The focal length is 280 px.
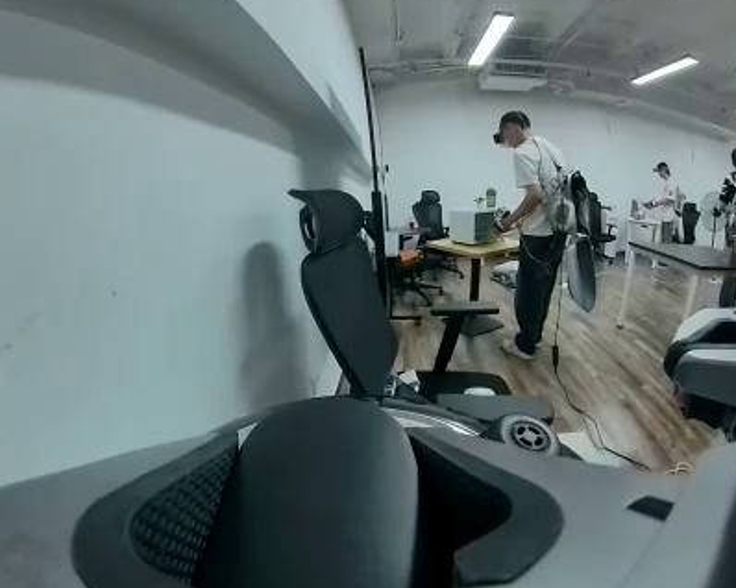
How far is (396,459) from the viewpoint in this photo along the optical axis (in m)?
0.10

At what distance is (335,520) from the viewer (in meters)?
0.07

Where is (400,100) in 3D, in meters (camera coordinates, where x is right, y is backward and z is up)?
(0.602, -3.956, 3.021)

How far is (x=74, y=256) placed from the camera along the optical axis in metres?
0.22

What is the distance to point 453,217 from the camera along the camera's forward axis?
216.1 cm

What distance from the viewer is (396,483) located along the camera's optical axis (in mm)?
89

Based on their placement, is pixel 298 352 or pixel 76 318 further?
pixel 298 352

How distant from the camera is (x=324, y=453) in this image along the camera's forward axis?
0.09 m

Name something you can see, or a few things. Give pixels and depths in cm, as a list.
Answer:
- lid handle (322,544): 6.4 cm

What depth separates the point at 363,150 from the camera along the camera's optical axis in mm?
1830

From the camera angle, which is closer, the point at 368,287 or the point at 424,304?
the point at 368,287

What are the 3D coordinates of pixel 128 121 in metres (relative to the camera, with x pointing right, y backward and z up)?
(-0.340, -0.280, 0.264)

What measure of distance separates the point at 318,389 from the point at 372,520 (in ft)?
3.93

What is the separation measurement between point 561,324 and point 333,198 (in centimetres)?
249.8

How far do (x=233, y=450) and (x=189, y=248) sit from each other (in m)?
0.46

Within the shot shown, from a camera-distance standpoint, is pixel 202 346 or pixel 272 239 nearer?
pixel 202 346

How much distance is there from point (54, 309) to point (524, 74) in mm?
5205

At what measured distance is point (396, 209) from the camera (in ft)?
14.13
